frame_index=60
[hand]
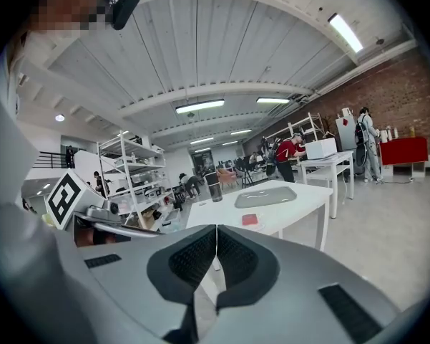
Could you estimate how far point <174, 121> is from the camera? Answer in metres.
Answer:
3.51 meters
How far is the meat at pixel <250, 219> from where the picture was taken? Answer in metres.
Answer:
0.40 meters
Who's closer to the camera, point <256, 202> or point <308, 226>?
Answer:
point <256, 202>
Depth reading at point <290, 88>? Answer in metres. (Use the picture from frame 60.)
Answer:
2.31 meters
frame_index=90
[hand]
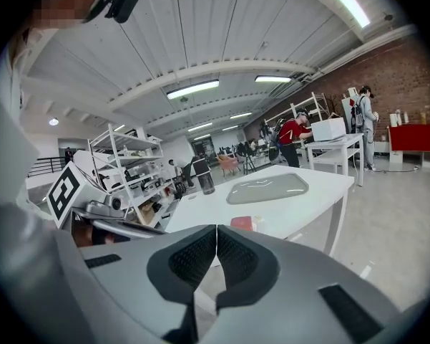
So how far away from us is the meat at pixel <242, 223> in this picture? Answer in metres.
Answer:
0.28 meters
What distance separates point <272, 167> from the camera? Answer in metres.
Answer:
0.79 meters
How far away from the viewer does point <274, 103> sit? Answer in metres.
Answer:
4.17 meters
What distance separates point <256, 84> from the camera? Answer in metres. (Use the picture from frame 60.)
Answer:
2.20 meters
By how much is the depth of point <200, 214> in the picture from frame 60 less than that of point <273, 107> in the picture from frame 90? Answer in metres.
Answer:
3.78 meters
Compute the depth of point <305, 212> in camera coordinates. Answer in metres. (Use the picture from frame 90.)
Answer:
0.25 meters
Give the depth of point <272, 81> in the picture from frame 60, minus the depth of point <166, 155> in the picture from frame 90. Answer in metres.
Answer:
-2.96 meters
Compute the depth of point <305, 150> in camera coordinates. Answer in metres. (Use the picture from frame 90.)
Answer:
2.78 meters
